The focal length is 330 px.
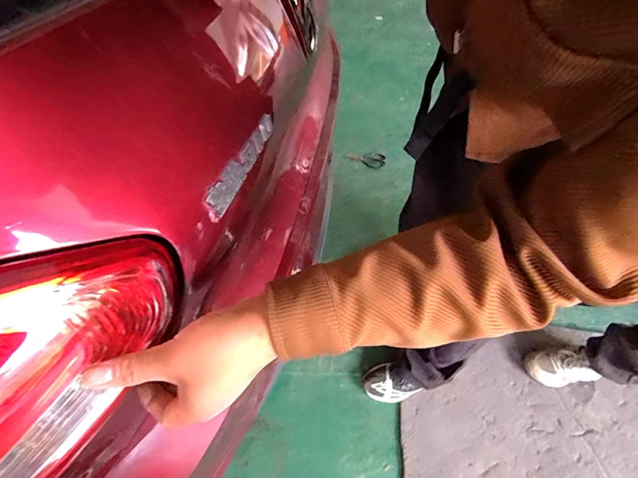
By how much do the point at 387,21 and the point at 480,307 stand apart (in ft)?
8.831

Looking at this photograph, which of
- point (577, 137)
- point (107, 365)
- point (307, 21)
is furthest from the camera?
point (307, 21)

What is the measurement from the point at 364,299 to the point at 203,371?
0.436 feet

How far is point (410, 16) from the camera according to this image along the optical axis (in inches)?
92.86

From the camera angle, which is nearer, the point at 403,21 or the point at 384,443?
the point at 384,443

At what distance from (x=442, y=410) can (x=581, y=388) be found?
1.593 ft

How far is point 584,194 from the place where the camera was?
0.221m

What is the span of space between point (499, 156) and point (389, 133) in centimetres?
123.8

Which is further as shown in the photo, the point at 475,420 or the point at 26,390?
the point at 475,420

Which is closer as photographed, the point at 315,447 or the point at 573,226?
the point at 573,226

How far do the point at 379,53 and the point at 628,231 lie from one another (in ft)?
7.697

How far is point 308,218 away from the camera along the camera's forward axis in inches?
25.89

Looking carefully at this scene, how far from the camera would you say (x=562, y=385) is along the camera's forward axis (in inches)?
42.78

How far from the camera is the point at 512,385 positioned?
1085 millimetres

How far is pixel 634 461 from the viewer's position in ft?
3.239

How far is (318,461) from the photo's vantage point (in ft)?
3.157

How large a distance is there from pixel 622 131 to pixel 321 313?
0.717ft

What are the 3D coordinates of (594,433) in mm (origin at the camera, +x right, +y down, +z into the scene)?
(851, 600, 1022)

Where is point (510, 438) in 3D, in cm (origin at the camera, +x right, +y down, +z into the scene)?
(58.0, 60.4, 100.3)

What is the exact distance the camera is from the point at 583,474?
966 mm

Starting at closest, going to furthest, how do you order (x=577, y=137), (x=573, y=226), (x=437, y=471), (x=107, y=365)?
1. (x=577, y=137)
2. (x=573, y=226)
3. (x=107, y=365)
4. (x=437, y=471)

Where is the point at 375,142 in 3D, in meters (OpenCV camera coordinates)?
(0.281, -0.485, 1.664)

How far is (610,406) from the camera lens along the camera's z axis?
1068mm
